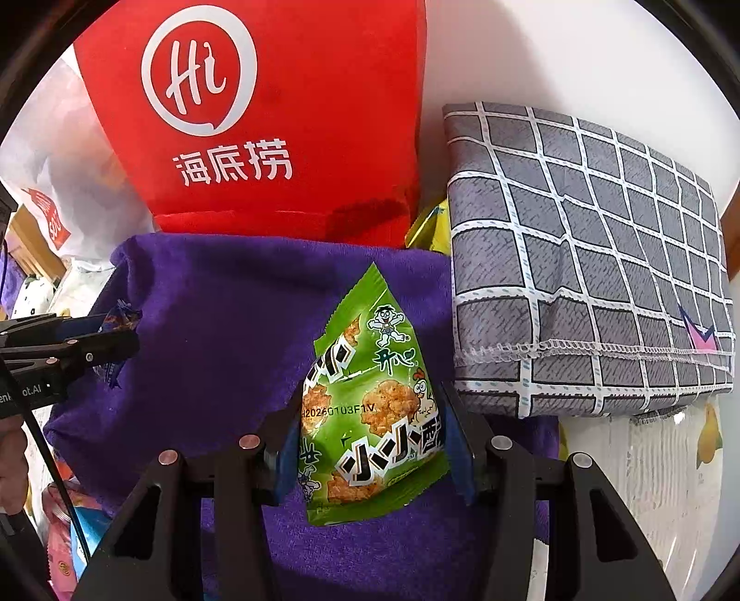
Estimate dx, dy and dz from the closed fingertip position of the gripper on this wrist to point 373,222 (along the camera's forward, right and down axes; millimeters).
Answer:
(40, -2, -93)

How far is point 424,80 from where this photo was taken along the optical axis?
17.6 cm

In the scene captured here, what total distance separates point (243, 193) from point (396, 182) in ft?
0.321

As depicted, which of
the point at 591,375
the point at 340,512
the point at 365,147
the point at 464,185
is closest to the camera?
the point at 340,512

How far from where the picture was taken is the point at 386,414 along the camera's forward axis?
0.087 meters

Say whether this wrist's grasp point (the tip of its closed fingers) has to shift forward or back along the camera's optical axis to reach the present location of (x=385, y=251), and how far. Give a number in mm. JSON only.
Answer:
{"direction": "forward", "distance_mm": 38}

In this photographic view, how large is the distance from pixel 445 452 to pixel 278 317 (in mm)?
134

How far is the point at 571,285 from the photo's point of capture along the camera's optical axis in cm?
12.2

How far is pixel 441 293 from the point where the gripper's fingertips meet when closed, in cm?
6.7

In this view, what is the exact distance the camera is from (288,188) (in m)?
0.151

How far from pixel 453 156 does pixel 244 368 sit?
0.194 metres

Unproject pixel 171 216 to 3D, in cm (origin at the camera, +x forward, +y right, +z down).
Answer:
(18.7, -17.4, -8.3)

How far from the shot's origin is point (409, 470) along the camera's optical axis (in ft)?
0.286

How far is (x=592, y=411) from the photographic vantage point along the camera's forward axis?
0.326 feet

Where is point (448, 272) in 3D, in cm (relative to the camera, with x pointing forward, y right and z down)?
(15.7, 4.1, -2.4)

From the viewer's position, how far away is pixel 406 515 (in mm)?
118

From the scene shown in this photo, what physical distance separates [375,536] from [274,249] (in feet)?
0.589

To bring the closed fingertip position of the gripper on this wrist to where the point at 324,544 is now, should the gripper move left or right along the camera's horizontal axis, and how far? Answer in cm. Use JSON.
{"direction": "left", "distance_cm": 2.8}

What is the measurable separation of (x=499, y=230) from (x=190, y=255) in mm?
220

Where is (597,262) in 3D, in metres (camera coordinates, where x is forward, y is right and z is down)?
(0.130, 0.132, -0.031)

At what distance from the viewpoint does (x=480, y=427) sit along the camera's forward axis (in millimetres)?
80

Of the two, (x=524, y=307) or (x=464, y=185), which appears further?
(x=464, y=185)

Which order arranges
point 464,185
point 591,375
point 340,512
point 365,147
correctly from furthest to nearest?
point 464,185 → point 365,147 → point 591,375 → point 340,512

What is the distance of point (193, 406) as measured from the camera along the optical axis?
14.9 cm

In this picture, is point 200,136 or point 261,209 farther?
point 261,209

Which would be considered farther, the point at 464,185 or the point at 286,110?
the point at 464,185

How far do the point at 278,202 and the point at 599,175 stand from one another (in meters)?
0.243
